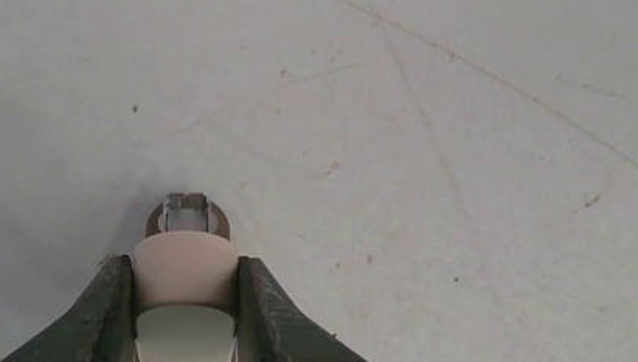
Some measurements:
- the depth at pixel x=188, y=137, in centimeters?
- About 23.1 cm
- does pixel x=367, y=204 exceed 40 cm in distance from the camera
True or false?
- False
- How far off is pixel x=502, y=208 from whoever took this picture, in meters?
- About 0.239 m
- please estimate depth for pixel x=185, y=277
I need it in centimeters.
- About 12.7 cm
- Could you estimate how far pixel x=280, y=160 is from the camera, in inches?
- About 9.2 in
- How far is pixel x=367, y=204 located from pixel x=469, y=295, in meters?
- About 0.045 m
